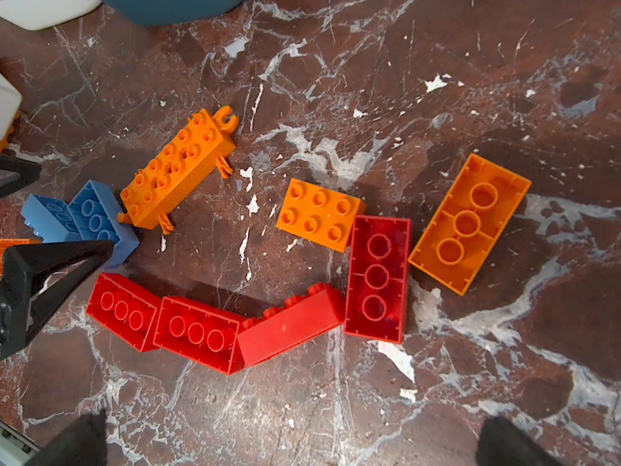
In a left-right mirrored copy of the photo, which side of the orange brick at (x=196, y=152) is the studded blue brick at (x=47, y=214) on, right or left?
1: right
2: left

1

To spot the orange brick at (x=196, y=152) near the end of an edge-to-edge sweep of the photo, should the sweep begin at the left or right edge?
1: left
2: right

2

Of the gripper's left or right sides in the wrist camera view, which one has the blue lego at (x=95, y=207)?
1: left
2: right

1

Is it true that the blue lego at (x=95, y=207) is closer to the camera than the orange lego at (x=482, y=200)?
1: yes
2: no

2

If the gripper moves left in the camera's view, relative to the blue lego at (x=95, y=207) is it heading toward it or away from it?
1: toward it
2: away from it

1

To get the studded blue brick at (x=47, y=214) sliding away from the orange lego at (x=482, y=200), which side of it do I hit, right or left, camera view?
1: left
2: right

2

